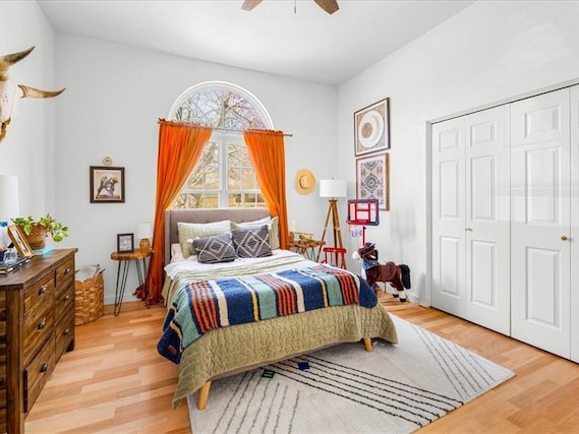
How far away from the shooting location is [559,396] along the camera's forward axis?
1978 millimetres

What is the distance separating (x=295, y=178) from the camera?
4.72 meters

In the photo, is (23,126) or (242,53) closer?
(23,126)

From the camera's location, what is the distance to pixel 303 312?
87.2 inches

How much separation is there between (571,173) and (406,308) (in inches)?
78.9

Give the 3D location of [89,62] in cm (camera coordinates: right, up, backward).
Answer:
(-234, 180, -346)

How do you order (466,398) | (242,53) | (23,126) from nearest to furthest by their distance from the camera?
(466,398)
(23,126)
(242,53)

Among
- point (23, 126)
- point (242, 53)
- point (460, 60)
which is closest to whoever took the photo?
point (23, 126)

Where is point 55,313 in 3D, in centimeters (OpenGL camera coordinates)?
(-166, -69, -210)

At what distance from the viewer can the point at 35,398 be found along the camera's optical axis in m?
1.77

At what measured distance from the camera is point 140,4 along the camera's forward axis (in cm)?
289

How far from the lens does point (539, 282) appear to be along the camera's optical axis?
2600 millimetres

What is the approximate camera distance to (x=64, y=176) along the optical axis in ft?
11.2

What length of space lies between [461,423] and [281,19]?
373 centimetres

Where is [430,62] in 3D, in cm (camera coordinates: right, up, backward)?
(160, 175, -345)

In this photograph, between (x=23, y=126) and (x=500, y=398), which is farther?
(x=23, y=126)

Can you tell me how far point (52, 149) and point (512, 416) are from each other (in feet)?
15.2

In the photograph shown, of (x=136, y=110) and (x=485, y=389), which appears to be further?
(x=136, y=110)

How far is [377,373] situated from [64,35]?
4.67 m

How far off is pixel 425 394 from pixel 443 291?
174 centimetres

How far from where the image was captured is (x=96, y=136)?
11.5 ft

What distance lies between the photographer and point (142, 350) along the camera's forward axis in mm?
2544

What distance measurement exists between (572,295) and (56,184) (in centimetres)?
505
